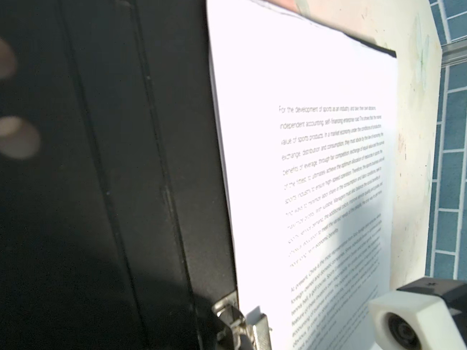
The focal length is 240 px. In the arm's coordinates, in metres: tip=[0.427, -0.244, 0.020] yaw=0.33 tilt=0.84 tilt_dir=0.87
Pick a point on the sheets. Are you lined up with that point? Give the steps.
Sheets: at (300, 158)
Going straight down, the gripper lands at: (216, 338)
Gap right in the picture ~ 0.060 m
Gap up in the picture ~ 0.071 m
Picture right, in the arm's axes = (cos(yaw), sin(yaw)) = (cos(0.33), sin(0.33)) = (0.946, 0.324)
Picture up, in the arm's axes = (-sin(yaw), cos(yaw)) = (-0.324, 0.946)
Move = gap right * picture right + gap up * picture up = 0.060 * (0.946, 0.324) + 0.071 * (-0.324, 0.946) = (0.034, 0.087) m
Goal = tip + move = (0.427, -0.244) + (0.034, 0.087) = (0.461, -0.157) m
Length of the move = sqrt(0.034**2 + 0.087**2) = 0.093 m
Lined up (within 0.02 m)? 0.093 >= 0.02, so no
